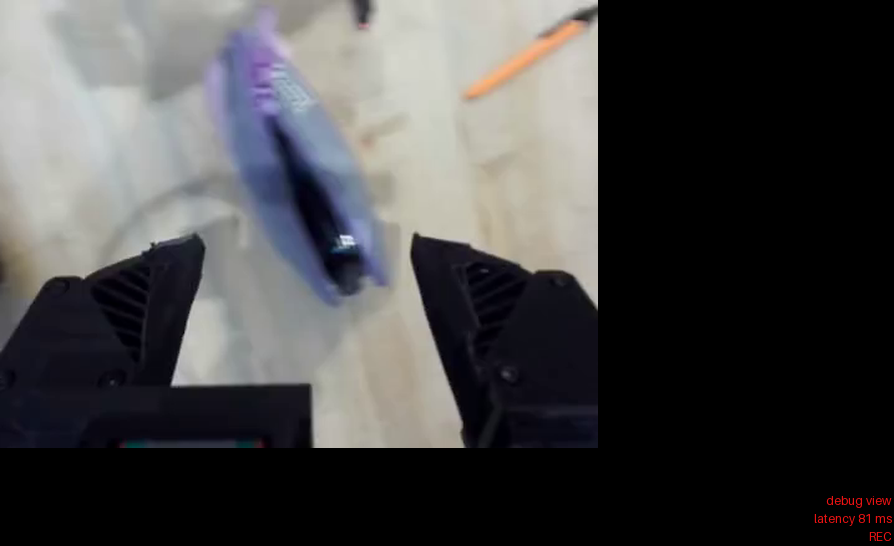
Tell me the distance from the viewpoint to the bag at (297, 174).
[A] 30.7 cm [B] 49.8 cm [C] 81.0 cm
A

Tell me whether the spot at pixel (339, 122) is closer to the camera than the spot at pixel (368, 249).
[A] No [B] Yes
A

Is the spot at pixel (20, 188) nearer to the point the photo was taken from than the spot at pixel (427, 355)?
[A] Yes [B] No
A

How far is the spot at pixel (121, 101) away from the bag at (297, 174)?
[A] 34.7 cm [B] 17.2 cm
B

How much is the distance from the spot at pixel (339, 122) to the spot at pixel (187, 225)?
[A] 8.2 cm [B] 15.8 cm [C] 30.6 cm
B

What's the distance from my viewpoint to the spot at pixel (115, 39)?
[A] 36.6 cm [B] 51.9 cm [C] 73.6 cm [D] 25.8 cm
A

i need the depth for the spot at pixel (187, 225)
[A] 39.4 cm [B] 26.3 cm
A

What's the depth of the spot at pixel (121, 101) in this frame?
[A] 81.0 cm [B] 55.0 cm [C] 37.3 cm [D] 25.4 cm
C

